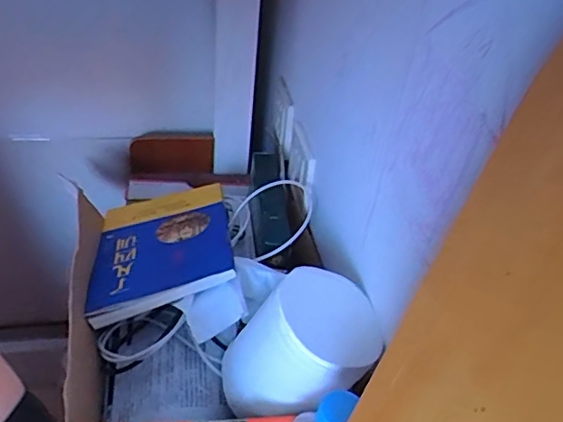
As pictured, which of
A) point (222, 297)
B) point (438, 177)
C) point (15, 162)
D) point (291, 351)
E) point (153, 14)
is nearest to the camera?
point (438, 177)

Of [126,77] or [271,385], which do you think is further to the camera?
[126,77]

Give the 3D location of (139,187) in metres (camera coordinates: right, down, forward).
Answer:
(-0.194, -0.033, 0.760)

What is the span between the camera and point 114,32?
0.724 meters

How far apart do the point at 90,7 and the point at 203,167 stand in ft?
0.841

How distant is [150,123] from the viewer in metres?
0.776

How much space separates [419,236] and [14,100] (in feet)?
2.018

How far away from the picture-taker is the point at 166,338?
1.687 ft

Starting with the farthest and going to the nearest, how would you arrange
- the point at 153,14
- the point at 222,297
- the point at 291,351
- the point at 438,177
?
the point at 153,14, the point at 222,297, the point at 291,351, the point at 438,177

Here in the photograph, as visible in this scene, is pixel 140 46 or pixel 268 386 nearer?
pixel 268 386

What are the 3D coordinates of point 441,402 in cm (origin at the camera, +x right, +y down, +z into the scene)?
(5.1, 6.1, 17.8)

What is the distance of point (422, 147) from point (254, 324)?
0.197 meters

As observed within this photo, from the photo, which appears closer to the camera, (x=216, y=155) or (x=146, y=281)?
(x=146, y=281)

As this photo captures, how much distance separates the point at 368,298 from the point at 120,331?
0.834 ft

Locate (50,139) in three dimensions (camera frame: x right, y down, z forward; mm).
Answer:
(-325, -100, 783)

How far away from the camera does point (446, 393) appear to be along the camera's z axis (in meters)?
0.175

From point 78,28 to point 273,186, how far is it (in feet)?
1.108

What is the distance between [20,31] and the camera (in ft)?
2.394

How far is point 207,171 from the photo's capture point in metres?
0.819

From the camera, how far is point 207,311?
1.702 feet

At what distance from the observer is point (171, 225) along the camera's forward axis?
62.2 cm

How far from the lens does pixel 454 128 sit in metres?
0.329

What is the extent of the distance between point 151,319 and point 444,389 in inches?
16.41
